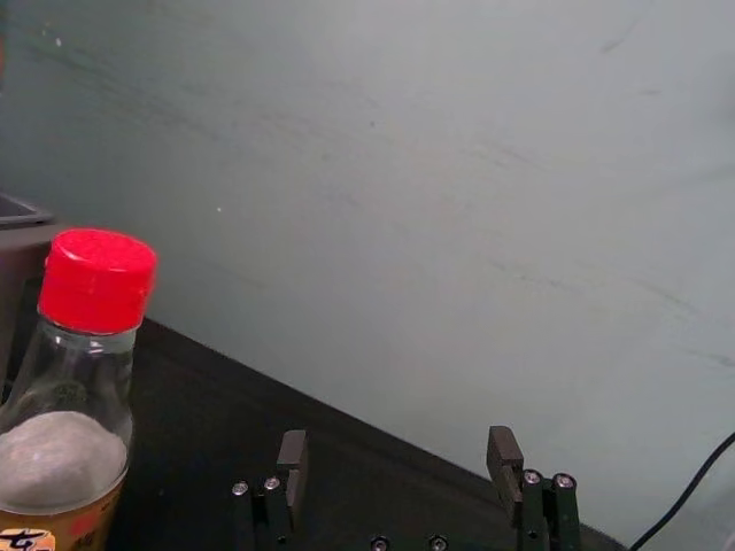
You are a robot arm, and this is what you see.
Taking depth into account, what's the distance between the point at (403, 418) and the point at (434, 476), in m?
approximately 0.392m
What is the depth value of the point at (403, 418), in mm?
approximately 745mm
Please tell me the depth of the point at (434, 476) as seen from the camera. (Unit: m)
approximately 0.360m
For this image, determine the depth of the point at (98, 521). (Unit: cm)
approximately 16.5cm
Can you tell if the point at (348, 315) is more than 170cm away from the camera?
no
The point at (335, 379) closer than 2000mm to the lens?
yes
